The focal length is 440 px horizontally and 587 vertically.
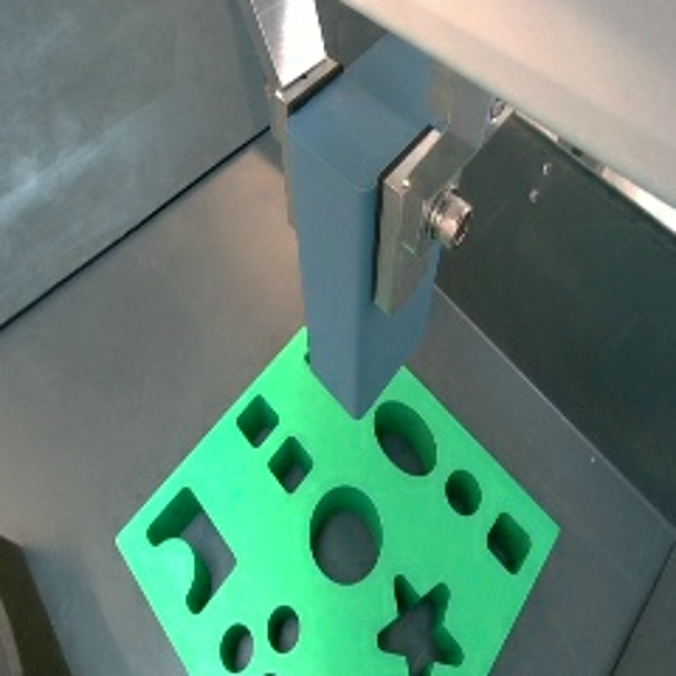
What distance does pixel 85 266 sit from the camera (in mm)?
478

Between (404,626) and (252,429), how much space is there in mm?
171

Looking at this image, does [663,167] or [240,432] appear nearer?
[663,167]

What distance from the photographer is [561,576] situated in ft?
1.173

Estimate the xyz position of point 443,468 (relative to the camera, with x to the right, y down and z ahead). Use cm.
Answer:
(8.1, 7.6, 34.0)

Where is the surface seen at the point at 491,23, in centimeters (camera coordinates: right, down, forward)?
(2.5, -3.8, 7.0)

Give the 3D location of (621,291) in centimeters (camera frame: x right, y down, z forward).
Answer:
(20.8, -2.6, 32.3)

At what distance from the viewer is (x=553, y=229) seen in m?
0.343

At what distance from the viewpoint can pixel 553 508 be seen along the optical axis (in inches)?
14.93

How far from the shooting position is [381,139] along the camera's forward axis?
120 mm

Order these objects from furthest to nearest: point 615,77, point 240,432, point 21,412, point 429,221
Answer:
point 21,412 → point 240,432 → point 429,221 → point 615,77

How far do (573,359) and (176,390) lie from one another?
0.361 metres

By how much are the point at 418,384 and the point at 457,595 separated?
0.407 ft

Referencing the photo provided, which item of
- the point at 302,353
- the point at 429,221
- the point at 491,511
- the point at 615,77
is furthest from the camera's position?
the point at 302,353

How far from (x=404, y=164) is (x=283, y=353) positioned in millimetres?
277

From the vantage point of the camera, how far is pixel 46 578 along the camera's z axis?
34.9cm

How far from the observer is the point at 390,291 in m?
0.134

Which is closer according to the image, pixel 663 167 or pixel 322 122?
pixel 663 167

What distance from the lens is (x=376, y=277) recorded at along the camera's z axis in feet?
0.457

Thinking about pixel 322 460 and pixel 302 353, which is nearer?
pixel 322 460

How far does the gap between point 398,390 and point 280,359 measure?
4.03 inches

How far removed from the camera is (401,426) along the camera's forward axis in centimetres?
38.6
